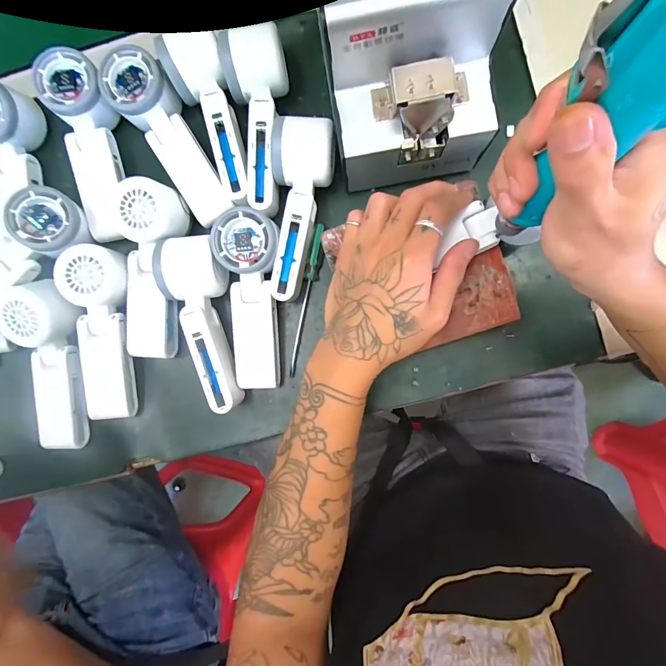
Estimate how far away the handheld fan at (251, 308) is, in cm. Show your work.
Endpoints: (243, 206), (246, 389)
True size ≈ 17.3 cm
Apparent size = √((246 − 243)² + (389 − 206)²) = 183 px
Focal length ≈ 380 px
Distance = focal length × true size / apparent size = 380 × 17.3 / 183 = 35.9 cm
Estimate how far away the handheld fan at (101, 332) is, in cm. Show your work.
Endpoints: (86, 244), (103, 420)
True size ≈ 16.9 cm
Apparent size = √((103 − 86)² + (420 − 244)²) = 177 px
Distance = focal length × true size / apparent size = 380 × 16.9 / 177 = 36.3 cm
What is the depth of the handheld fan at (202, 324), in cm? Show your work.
Endpoints: (171, 238), (240, 403)
True size ≈ 17.0 cm
Apparent size = √((240 − 171)² + (403 − 238)²) = 179 px
Distance = focal length × true size / apparent size = 380 × 17.0 / 179 = 36.1 cm
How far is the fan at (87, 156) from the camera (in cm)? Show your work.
Endpoints: (50, 48), (123, 238)
True size ≈ 19.7 cm
Apparent size = √((123 − 50)² + (238 − 48)²) = 204 px
Distance = focal length × true size / apparent size = 380 × 19.7 / 204 = 36.7 cm
